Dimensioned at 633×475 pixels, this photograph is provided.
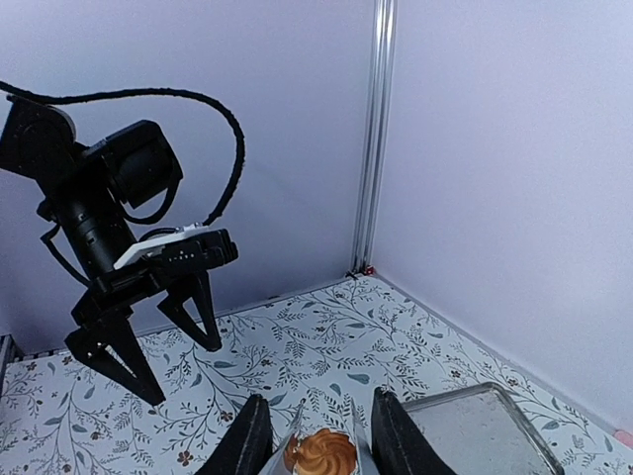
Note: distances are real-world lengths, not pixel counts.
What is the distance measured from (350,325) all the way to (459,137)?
14.08 inches

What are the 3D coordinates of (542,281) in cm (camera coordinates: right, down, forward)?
(32.9, 6.7, 41.6)

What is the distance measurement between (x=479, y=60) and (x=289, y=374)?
0.55m

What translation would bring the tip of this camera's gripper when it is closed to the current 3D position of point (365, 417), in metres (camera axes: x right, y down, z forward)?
(0.057, 0.168, 0.274)

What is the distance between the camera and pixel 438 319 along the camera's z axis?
1.846 feet

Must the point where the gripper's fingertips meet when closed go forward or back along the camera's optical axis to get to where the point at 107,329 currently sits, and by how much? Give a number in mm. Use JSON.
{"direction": "forward", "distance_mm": 102}

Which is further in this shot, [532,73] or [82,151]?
[532,73]

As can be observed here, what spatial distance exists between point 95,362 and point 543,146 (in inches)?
22.05

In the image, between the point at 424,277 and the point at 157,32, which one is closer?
the point at 157,32

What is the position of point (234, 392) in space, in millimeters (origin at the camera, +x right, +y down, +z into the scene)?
(-105, 199, 389)

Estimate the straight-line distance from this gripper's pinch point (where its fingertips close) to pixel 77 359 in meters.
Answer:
0.21

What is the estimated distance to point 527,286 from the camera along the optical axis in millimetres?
438

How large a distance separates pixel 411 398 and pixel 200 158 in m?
0.46

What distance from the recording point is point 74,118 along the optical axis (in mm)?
366

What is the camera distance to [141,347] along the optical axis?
439mm

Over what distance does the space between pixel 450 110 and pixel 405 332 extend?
1.235ft

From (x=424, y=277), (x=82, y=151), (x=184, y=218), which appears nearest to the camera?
(x=82, y=151)

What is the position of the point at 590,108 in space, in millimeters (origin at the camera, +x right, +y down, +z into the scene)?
(353, -165, 315)

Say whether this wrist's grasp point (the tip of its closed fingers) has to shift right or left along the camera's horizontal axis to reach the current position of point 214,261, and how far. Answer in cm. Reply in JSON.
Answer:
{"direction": "left", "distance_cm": 7.4}

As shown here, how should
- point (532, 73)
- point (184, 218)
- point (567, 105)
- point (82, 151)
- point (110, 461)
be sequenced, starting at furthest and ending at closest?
1. point (184, 218)
2. point (532, 73)
3. point (567, 105)
4. point (110, 461)
5. point (82, 151)

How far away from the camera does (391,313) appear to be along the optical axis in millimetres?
575

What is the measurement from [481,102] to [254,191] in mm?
402

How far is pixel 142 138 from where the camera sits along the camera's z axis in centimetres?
25.5

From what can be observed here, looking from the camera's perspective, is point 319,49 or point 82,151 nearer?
point 82,151

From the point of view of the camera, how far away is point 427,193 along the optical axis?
58.2cm

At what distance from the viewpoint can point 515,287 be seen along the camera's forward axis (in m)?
0.46

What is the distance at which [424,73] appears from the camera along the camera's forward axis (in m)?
0.54
